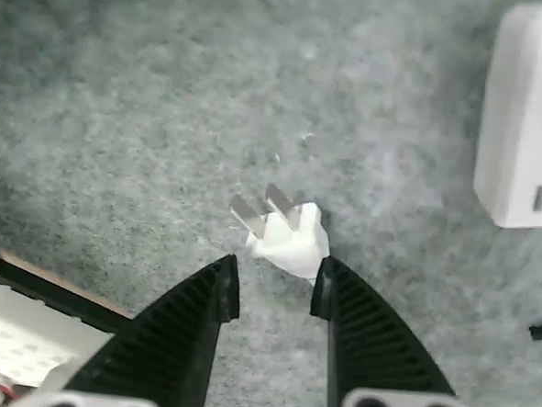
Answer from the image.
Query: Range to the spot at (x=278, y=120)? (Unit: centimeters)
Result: 11.5 cm
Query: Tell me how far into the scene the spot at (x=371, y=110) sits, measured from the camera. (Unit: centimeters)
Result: 11.0 cm
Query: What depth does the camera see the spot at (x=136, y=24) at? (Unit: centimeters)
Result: 10.6 cm
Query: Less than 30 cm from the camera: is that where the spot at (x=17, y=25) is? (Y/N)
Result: Y
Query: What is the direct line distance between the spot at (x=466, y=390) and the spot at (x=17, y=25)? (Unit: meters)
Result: 0.199 m
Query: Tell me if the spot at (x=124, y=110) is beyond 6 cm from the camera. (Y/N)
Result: Y
